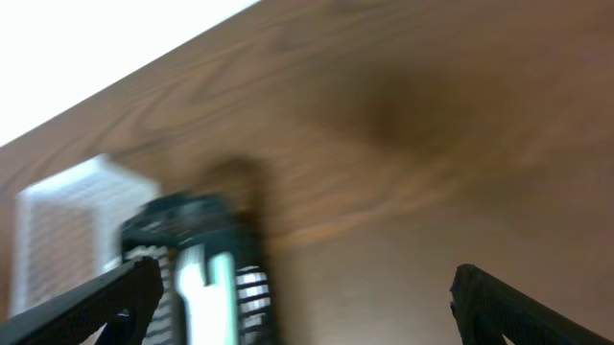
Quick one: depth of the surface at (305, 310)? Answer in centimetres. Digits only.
31.4
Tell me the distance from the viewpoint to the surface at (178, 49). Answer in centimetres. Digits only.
47.2
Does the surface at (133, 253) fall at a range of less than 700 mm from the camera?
Yes
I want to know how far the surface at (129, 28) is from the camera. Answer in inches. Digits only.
16.6
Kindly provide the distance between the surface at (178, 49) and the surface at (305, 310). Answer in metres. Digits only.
0.411
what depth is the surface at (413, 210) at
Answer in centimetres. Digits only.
30.7
